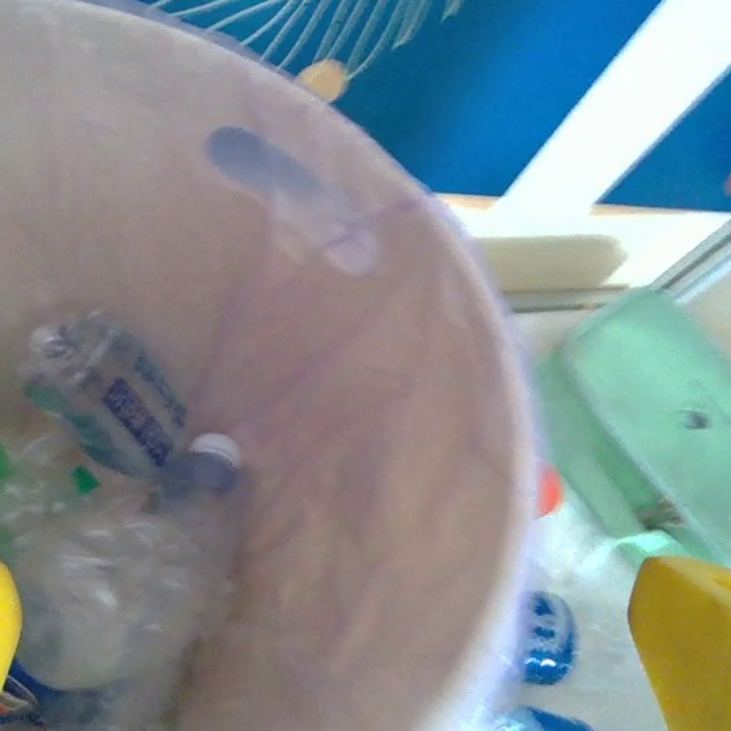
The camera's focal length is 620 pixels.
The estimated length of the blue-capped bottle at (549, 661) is sixty-one millimetres.
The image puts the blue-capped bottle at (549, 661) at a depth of four hundred seventeen millimetres.
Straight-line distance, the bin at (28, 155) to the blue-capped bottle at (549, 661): four hundred thirty-six millimetres.
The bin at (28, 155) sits two hundred fifty-two millimetres from the camera.
